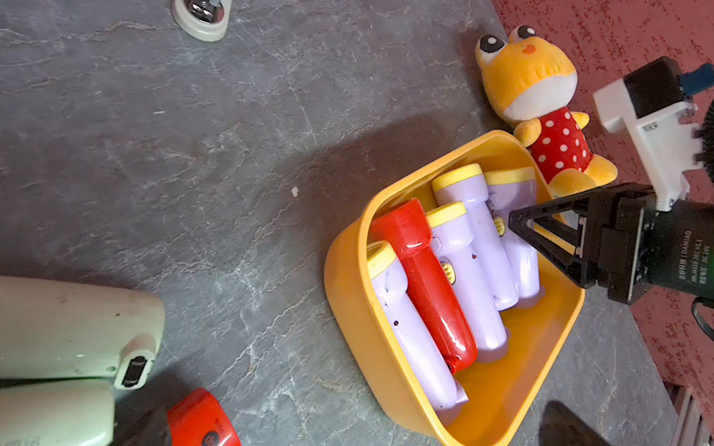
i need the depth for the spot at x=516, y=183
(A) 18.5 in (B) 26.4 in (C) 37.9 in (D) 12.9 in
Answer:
D
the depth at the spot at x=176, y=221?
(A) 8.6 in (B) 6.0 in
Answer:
A
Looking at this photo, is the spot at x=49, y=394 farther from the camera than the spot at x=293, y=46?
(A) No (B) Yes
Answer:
A
